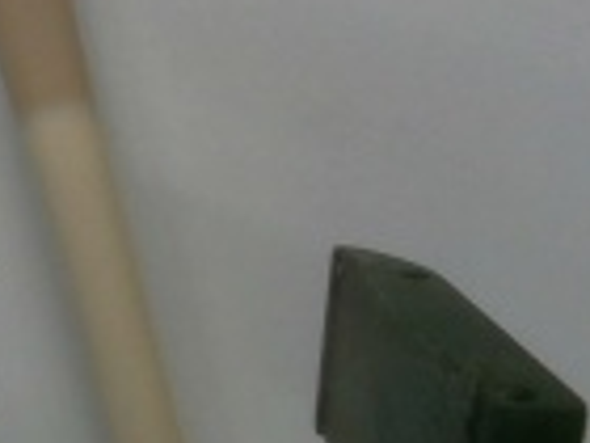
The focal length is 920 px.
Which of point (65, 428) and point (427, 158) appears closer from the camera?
point (65, 428)

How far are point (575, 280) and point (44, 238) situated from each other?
10.6cm

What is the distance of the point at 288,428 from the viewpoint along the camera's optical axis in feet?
0.592

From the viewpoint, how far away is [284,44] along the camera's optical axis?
0.208 metres

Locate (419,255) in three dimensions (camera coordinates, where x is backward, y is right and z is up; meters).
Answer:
(-0.197, 0.024, -0.007)

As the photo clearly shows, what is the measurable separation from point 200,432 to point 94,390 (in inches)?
0.86

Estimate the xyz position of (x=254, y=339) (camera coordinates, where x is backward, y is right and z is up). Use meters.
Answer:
(-0.185, -0.008, -0.023)

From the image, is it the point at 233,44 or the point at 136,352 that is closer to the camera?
the point at 136,352

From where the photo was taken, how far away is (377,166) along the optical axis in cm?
20.2

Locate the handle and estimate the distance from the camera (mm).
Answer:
(94, 238), 174 mm

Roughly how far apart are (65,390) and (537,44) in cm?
12.5

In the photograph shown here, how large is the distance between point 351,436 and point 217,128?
10.9 cm

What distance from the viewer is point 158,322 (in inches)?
7.17

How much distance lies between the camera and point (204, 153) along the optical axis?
0.196 meters

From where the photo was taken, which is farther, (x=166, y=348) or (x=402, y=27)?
(x=402, y=27)

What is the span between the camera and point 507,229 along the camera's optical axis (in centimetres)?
20.2

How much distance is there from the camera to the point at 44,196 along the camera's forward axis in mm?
186

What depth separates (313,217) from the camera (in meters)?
0.196
